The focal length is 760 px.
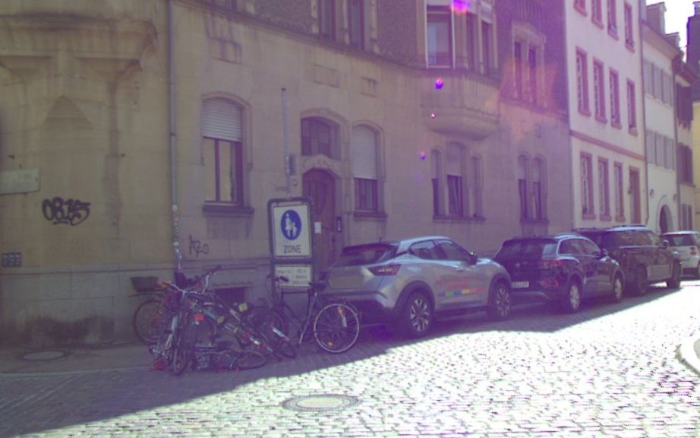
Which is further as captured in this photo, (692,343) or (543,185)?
(543,185)

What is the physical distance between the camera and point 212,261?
42.8 feet

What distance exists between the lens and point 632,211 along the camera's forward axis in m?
31.5

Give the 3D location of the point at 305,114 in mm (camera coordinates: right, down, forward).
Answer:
(-844, -2001, 15041)

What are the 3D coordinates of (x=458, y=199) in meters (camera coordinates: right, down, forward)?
(2.89, -0.50, 19.85)

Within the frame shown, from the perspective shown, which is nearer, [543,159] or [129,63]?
[129,63]

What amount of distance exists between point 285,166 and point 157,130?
115 inches

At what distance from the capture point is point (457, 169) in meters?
19.8

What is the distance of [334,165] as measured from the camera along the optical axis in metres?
15.8

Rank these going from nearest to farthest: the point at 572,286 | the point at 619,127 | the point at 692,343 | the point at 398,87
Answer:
the point at 692,343
the point at 572,286
the point at 398,87
the point at 619,127

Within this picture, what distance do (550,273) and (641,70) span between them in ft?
72.9

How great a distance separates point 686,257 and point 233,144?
16317 millimetres

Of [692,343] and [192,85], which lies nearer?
[692,343]

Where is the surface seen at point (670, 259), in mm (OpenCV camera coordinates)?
(10366, 1273, 23810)

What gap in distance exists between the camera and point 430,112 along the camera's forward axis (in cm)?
1812

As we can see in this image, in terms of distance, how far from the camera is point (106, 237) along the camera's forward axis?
11.5 m

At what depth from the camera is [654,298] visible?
18063 mm

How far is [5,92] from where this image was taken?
11761mm

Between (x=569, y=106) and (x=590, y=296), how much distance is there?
1156 centimetres

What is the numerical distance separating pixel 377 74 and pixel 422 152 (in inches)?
90.7

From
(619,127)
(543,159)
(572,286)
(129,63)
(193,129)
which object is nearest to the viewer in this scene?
(129,63)

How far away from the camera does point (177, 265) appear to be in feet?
40.3

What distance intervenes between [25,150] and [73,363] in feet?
10.6
